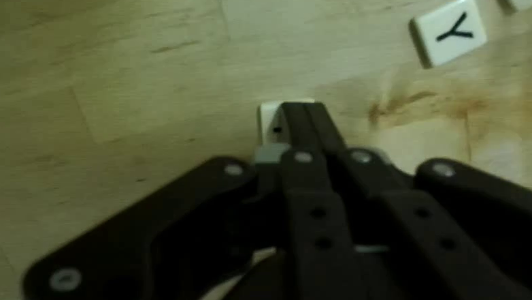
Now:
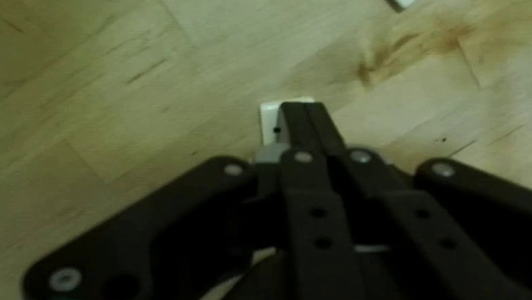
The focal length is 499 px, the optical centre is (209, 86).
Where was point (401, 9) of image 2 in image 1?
[429, 66]
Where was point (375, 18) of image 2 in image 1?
[403, 66]
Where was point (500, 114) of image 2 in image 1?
hidden
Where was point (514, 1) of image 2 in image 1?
[527, 92]
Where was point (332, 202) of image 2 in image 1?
on the gripper
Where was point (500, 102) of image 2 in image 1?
hidden
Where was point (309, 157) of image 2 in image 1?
on the gripper
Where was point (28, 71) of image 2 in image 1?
[60, 9]
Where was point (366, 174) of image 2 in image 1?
on the gripper
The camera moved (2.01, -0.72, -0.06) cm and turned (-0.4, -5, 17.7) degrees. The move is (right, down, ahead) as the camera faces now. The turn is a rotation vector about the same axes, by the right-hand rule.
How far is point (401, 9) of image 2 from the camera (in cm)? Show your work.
Same point in image 1: (429, 66)
Lens distortion: small
Corrected for the turn = (429, 66) rotated by (0.4, 5, -17.7) degrees = (465, -14)
Shift in x = 465 - 401 = 64 px
Pixels from centre = 465 - 209 = 256 px
Depth = (focal length · move right - pixels from centre · move ahead) / shift = (499 · 2.01 - 256 · (-0.06)) / 64 = (1002.99 - (-15.36)) / 64 = 1018.35 / 64 = 15.9 cm
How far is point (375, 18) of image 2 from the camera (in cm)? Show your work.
Same point in image 1: (403, 66)
Lens distortion: small
Corrected for the turn = (403, 66) rotated by (0.4, 5, -17.7) degrees = (438, -5)
Shift in x = 438 - 375 = 63 px
Pixels from centre = 438 - 209 = 229 px
Depth = (focal length · move right - pixels from centre · move ahead) / shift = (499 · 2.01 - 229 · (-0.06)) / 63 = (1002.99 - (-13.74)) / 63 = 1016.73 / 63 = 16.1 cm
